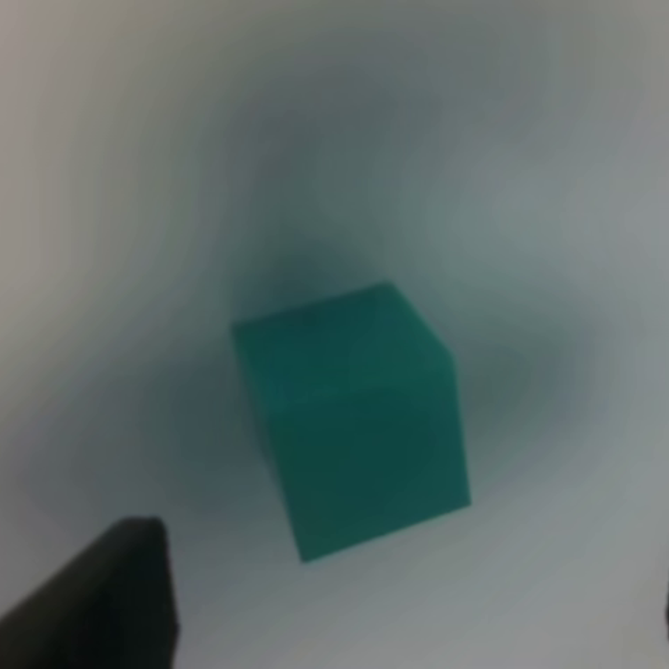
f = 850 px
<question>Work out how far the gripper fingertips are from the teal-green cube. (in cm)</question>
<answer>6.1</answer>
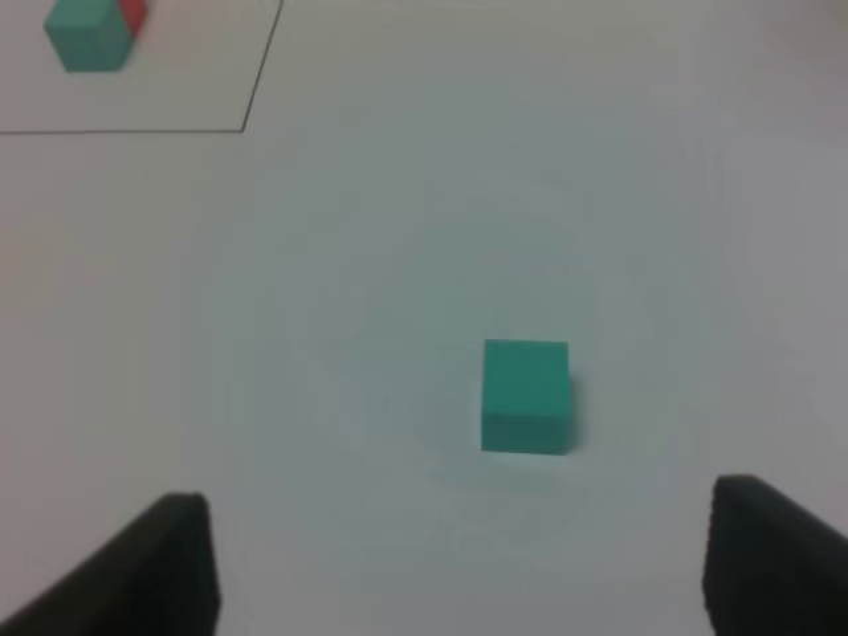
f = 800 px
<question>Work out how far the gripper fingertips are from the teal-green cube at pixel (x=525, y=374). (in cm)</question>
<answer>26.0</answer>
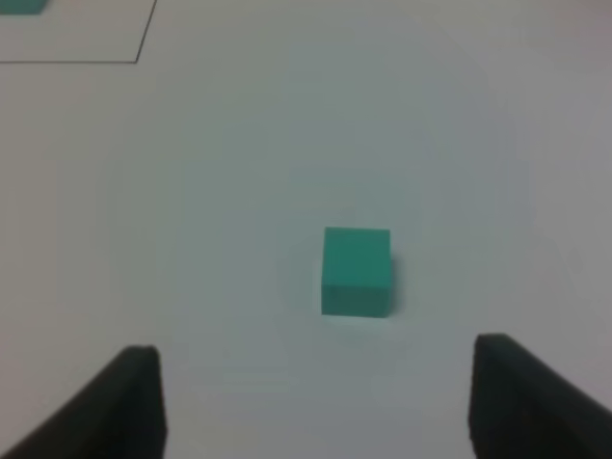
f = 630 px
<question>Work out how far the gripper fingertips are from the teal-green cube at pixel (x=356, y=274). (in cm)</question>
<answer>25.0</answer>
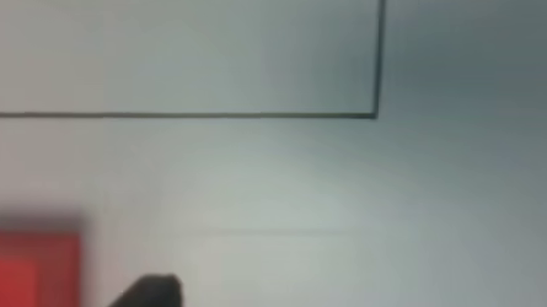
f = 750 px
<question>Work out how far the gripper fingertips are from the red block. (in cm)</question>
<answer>17.6</answer>
